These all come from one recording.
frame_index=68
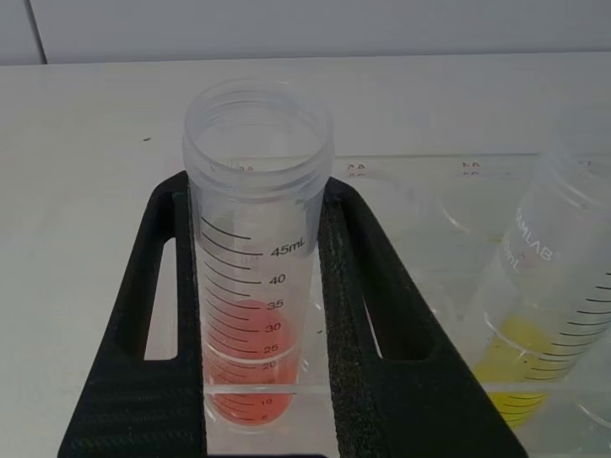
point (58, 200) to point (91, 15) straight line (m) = 0.131
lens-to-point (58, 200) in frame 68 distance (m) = 0.258
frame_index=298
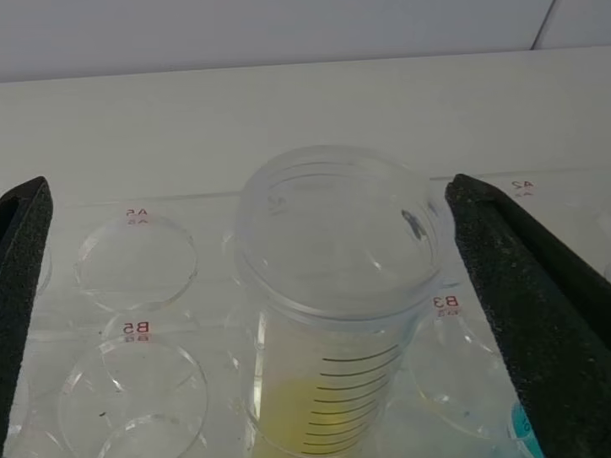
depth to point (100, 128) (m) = 0.275
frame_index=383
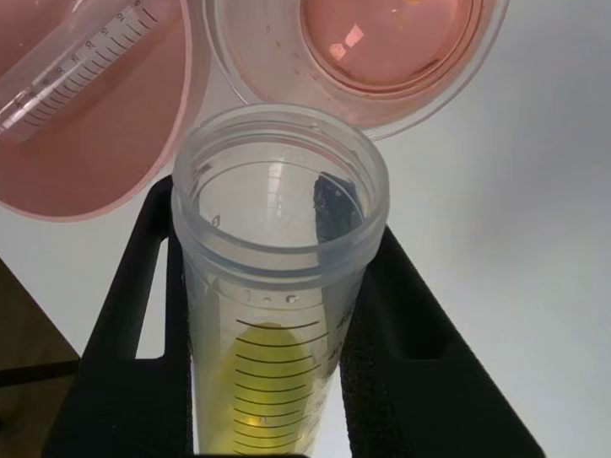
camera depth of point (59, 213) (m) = 0.229
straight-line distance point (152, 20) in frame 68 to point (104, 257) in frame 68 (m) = 0.165
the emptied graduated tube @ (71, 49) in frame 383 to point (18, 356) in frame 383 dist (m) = 1.628
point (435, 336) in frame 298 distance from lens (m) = 0.213
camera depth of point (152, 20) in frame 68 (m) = 0.322
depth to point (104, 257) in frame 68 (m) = 0.239
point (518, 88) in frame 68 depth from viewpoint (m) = 0.348
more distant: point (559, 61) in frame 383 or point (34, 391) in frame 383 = point (34, 391) in frame 383
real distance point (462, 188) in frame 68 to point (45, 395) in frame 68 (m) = 0.215
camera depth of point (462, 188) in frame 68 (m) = 0.289
